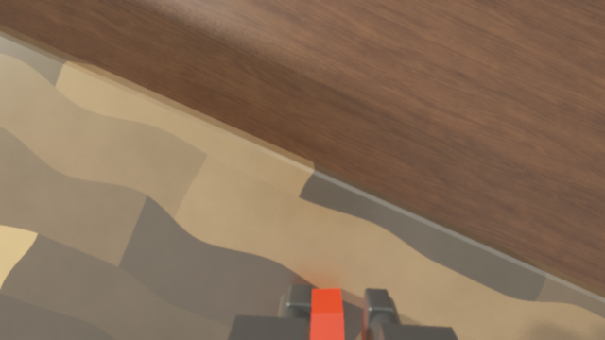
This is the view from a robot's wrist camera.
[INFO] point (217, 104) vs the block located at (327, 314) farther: Point (217, 104).
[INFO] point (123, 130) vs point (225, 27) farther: Point (225, 27).
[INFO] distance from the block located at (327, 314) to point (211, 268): 6.8 centimeters.
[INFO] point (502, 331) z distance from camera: 22.9 centimeters.
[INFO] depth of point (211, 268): 22.9 centimeters.
